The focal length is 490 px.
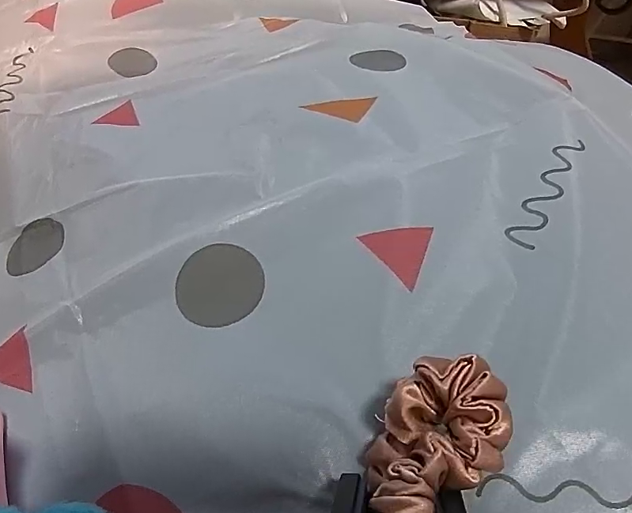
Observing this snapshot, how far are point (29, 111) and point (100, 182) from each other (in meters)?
0.077

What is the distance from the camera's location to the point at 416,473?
10.4 centimetres

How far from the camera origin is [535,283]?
0.156 meters

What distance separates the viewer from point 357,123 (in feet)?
0.724

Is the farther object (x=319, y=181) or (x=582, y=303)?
(x=319, y=181)

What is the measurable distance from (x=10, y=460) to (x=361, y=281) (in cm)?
13.4

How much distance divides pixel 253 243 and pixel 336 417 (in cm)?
7.2

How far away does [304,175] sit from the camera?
19.7cm

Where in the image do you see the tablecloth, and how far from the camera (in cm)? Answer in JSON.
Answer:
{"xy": [328, 164], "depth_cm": 20.1}

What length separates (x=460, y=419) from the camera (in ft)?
0.369

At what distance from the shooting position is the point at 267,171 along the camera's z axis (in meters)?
0.201

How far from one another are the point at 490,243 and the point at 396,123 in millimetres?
80

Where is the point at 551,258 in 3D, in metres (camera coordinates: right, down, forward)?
(0.085, -0.002, 0.162)

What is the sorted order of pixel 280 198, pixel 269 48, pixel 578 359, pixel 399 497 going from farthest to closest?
pixel 269 48 > pixel 280 198 > pixel 578 359 > pixel 399 497

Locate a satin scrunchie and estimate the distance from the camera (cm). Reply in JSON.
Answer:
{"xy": [431, 465], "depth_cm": 10.5}

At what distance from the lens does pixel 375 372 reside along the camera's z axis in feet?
0.455

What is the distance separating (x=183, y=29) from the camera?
0.300 metres

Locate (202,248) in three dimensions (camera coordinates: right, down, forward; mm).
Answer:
(-42, -4, 175)

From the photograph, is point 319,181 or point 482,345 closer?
point 482,345
